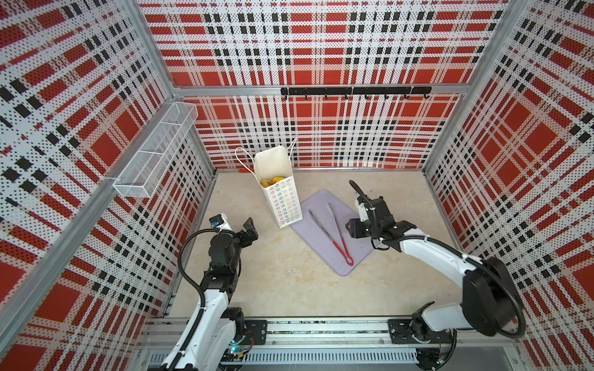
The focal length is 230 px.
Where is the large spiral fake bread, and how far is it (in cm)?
(266, 182), 97.5 cm
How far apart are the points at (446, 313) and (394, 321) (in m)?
0.256
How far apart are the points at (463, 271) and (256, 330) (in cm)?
64.0
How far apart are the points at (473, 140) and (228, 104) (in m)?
1.031
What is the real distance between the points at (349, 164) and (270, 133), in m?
0.466
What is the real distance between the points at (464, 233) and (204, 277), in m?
1.030
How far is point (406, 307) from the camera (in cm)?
81.3
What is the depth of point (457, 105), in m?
0.972
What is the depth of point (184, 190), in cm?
102.1
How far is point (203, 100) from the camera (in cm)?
96.2
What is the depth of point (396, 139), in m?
1.147
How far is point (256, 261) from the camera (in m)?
0.921
